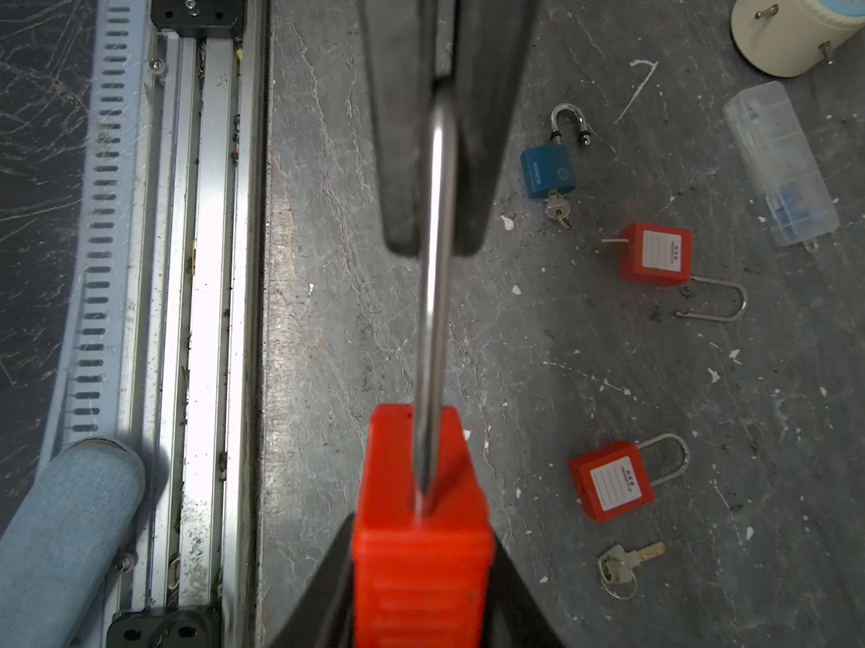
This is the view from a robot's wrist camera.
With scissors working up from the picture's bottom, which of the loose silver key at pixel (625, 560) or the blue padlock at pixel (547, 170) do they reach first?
The loose silver key.
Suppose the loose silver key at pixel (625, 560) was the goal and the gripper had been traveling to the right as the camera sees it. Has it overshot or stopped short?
Stopped short.
